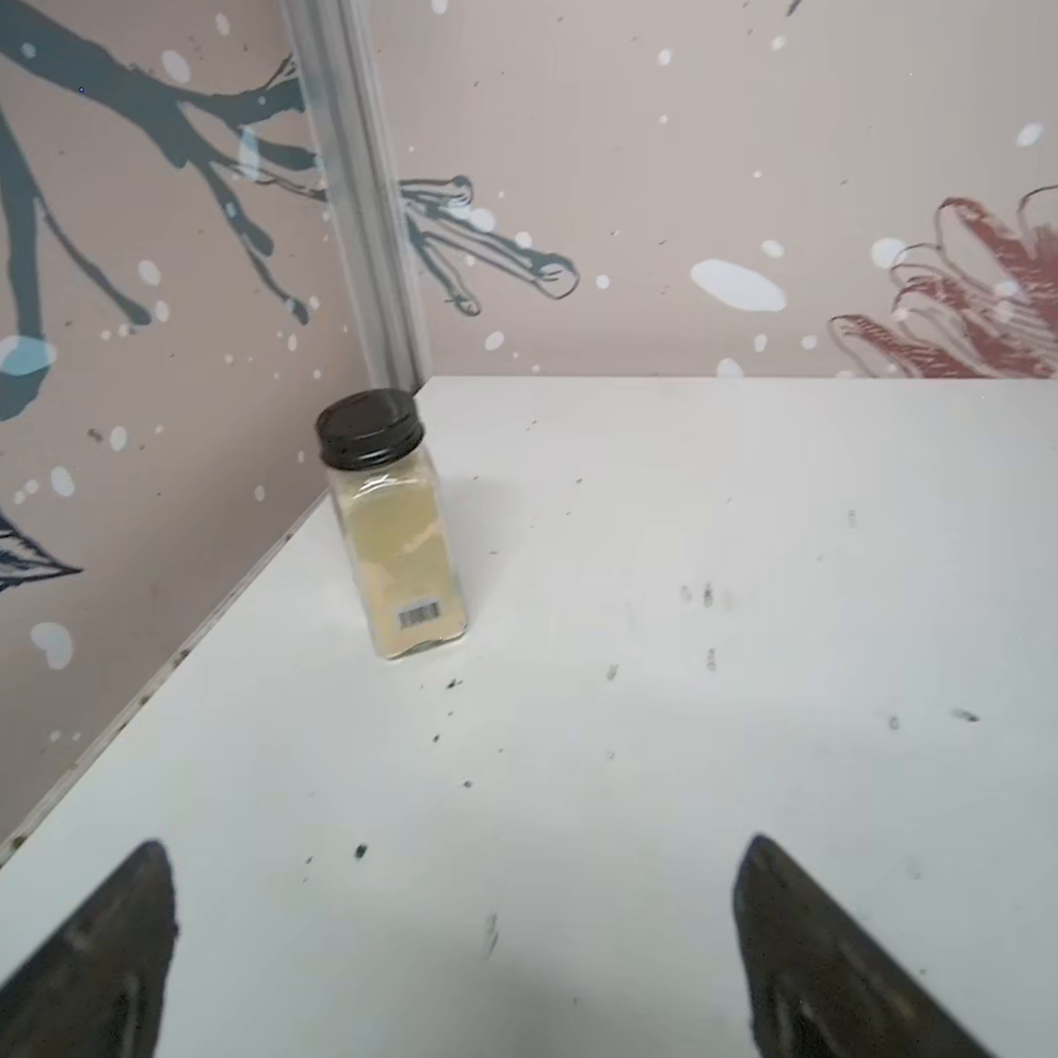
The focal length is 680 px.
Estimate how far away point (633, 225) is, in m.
0.489
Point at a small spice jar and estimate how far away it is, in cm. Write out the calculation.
Pixel: (382, 473)
Endpoints: (358, 394), (428, 646)
Size in pixels = sqrt((428 - 358)**2 + (646 - 394)**2) = 262 px
Real size ~ 10.8 cm
Distance = focal length * real size / size in pixels = 680 * 10.8 / 262 = 28.0 cm
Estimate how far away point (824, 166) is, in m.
0.430
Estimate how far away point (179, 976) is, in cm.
21.4
